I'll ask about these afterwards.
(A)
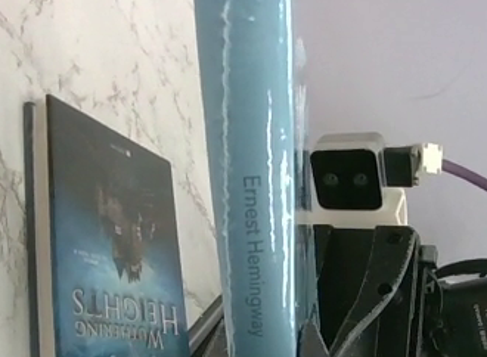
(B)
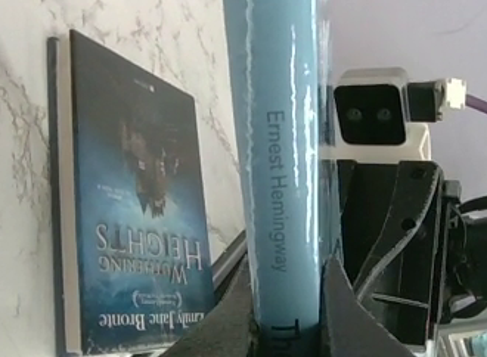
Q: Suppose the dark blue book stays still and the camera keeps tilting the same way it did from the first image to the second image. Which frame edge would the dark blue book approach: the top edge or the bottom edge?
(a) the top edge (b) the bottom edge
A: a
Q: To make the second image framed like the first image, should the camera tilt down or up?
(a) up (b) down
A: a
